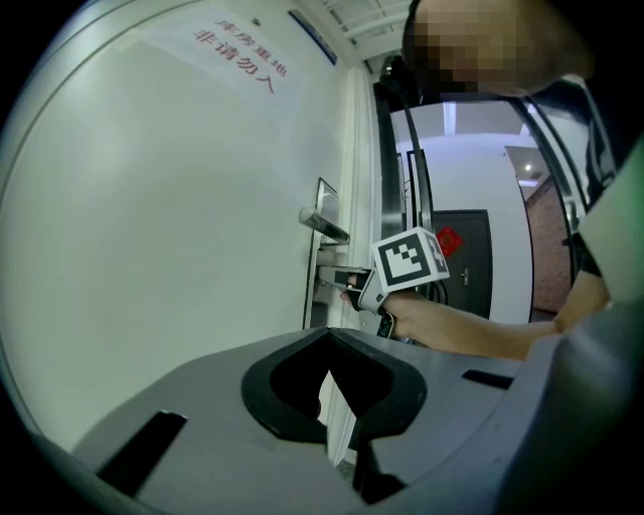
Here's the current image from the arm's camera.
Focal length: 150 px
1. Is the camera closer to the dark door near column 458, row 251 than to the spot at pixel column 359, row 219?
Nope
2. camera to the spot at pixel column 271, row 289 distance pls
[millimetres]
212 mm
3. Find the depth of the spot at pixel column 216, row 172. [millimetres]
139 mm
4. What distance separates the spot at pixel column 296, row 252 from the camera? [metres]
0.251 m
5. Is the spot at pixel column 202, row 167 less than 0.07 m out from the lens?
Nope
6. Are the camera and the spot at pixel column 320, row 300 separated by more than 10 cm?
Yep
